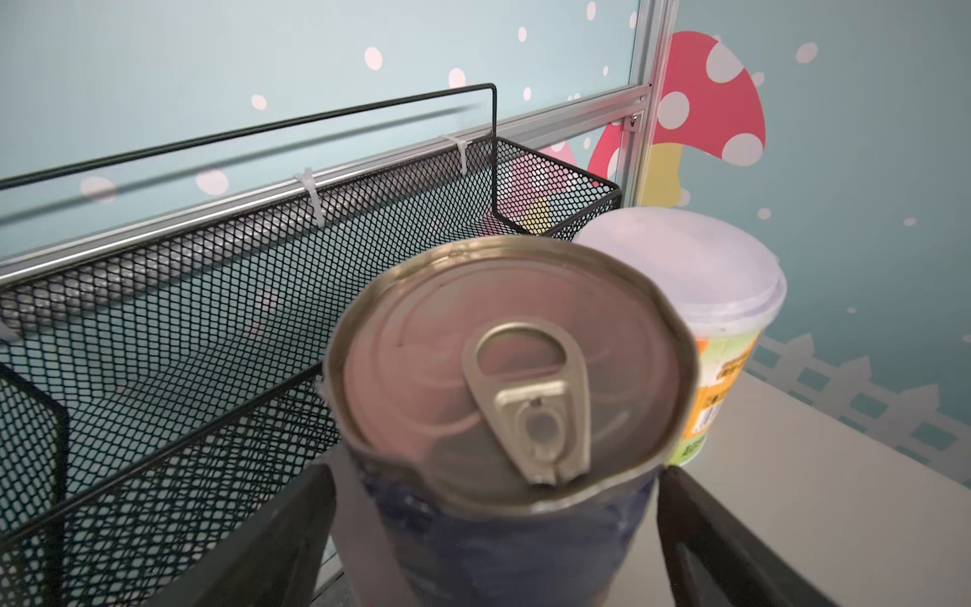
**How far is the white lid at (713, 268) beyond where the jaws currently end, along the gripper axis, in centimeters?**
4.9 centimeters

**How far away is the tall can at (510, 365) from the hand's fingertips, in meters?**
0.050 meters

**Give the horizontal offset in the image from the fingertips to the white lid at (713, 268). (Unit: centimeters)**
8.0 centimeters right

